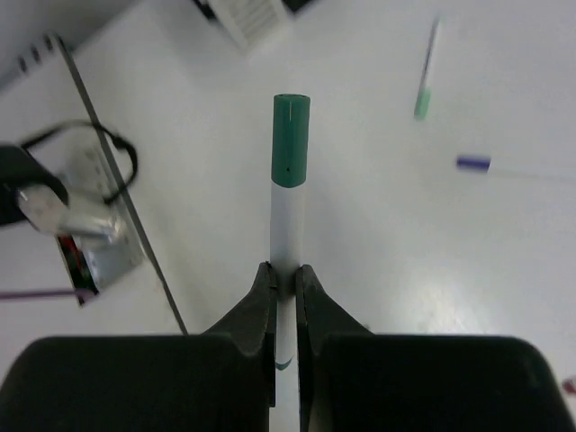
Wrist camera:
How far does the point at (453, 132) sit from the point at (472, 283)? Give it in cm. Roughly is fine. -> 16 centimetres
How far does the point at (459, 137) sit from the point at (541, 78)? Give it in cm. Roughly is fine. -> 10 centimetres
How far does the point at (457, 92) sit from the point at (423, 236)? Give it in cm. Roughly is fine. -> 17 centimetres
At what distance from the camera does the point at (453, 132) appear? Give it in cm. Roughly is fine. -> 39 centimetres
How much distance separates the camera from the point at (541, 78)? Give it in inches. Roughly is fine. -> 15 inches
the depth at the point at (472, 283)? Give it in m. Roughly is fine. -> 0.36 metres
